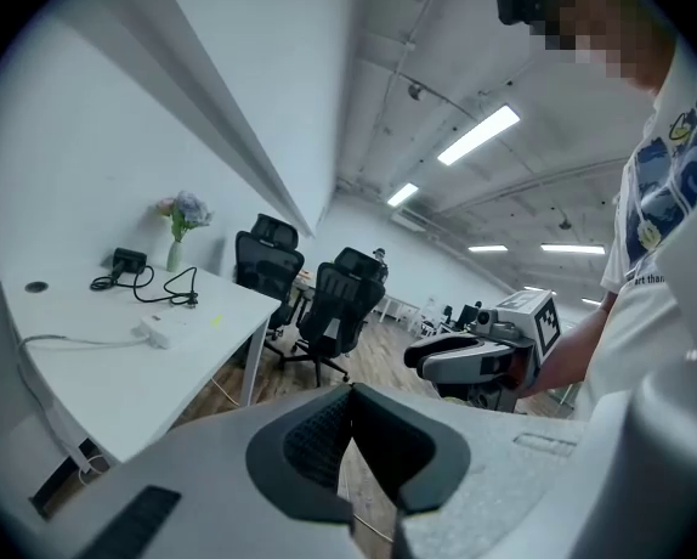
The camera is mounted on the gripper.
From the viewpoint of this photo, point (326, 175) is 3.1 m away.
Subtracting the depth of point (200, 207) from that of point (275, 146) gives 0.4 m.
The distance between the lens and point (327, 161) is 2.7 m.
